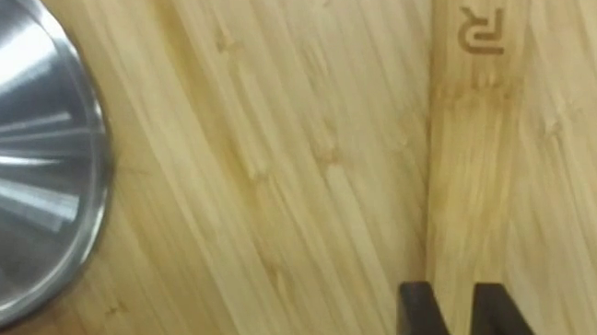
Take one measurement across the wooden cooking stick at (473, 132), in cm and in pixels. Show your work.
Real span ≈ 2.4 cm
Endpoints: (429, 130), (516, 134)
Apparent span = √((516 − 429)² + (134 − 130)²) = 87 px
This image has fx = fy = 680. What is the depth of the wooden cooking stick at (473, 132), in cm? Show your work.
Depth = focal length × real span ÷ apparent span = 680 × 2.4 ÷ 87 = 18.8 cm
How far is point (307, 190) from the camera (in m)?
0.20
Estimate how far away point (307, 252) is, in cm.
20.6
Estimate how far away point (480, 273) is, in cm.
20.2
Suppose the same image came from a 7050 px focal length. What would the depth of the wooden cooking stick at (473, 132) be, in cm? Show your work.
Depth = focal length × real span ÷ apparent span = 7050 × 2.4 ÷ 87 = 194.5 cm
